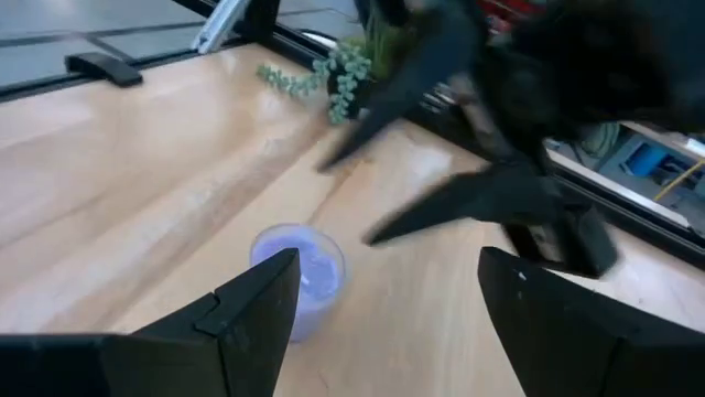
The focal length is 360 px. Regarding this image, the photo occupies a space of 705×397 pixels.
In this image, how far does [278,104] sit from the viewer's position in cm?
39.2

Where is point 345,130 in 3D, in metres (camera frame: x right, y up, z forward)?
(-0.009, 0.079, 0.399)

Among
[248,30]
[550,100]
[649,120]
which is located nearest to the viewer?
[649,120]

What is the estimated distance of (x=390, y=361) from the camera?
20.6cm

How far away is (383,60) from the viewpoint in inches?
14.59

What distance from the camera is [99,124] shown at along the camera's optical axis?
26.9cm

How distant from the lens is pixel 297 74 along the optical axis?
1.540ft

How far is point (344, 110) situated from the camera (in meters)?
0.385

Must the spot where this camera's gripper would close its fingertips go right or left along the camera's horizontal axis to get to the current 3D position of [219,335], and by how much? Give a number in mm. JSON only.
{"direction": "left", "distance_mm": 33}

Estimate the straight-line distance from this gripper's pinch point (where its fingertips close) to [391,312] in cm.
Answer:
13.5

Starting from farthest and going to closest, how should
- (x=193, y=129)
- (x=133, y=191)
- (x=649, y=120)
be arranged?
(x=193, y=129)
(x=133, y=191)
(x=649, y=120)

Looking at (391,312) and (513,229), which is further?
(391,312)

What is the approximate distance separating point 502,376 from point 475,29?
205 mm

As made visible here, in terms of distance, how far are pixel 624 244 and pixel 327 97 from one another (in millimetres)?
410

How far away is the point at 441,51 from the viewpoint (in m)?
0.139

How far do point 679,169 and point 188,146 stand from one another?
3473mm

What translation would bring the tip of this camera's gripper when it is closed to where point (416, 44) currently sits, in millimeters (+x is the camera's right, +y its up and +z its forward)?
(15, 83, 37)

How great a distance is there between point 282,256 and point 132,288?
0.134m

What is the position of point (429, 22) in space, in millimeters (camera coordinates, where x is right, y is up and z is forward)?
(30, 72, 142)

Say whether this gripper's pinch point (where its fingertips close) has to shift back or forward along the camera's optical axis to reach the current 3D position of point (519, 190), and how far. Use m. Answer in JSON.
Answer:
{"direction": "forward", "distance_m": 0.038}

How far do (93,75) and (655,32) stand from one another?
387mm

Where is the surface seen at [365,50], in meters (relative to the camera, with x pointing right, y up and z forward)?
(0.012, 0.161, 0.379)

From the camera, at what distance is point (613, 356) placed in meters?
0.058

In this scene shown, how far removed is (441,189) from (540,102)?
2.21 inches

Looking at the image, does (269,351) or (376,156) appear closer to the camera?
(269,351)

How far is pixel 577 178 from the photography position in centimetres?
49.7

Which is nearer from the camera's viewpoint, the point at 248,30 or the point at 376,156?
the point at 376,156
